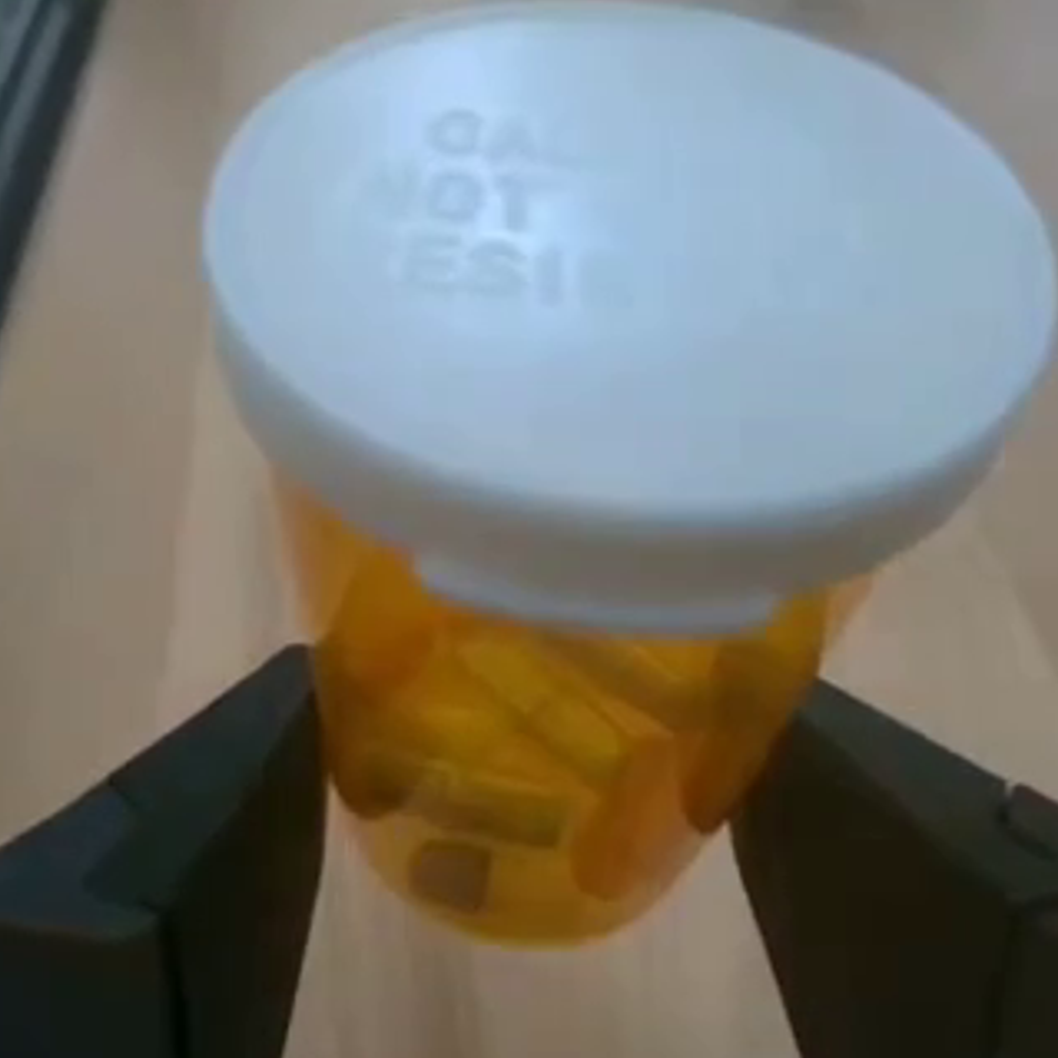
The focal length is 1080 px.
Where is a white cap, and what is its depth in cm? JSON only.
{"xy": [631, 266], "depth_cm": 5.2}
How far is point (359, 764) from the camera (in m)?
0.085
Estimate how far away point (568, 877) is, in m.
0.080
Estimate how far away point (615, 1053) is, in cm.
13.1
